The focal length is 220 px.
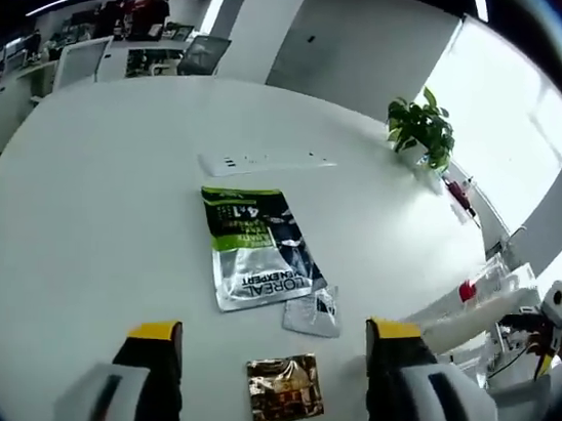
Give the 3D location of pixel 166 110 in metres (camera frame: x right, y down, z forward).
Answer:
(-0.246, -0.223, 0.387)

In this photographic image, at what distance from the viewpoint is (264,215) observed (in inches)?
10.53

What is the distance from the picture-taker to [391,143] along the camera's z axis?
39.89 inches

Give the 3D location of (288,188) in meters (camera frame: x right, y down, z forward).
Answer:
(0.012, -0.033, 0.334)

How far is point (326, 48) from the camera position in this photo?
7.596 feet

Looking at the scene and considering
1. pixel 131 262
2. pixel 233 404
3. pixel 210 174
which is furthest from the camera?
pixel 210 174

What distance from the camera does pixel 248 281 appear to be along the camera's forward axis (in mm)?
199

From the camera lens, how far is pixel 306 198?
0.335 meters

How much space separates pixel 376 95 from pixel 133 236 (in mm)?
2688

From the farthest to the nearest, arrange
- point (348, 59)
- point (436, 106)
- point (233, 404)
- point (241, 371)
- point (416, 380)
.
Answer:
point (348, 59) → point (436, 106) → point (241, 371) → point (233, 404) → point (416, 380)

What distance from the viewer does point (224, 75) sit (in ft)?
7.151

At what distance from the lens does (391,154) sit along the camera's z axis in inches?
32.95

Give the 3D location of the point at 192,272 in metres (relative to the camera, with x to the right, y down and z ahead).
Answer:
(-0.083, 0.058, 0.185)

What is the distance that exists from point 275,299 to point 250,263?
1.75 inches

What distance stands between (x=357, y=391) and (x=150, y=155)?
400 mm

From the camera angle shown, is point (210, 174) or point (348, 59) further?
point (348, 59)

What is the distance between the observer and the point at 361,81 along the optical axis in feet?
7.146

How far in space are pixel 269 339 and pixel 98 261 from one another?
7.01 inches

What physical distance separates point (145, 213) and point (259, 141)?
27.1 cm

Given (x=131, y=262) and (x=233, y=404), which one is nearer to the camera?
(x=233, y=404)

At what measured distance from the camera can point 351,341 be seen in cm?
19.0

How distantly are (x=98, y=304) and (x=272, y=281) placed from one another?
17.1cm

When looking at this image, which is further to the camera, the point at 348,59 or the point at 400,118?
the point at 348,59
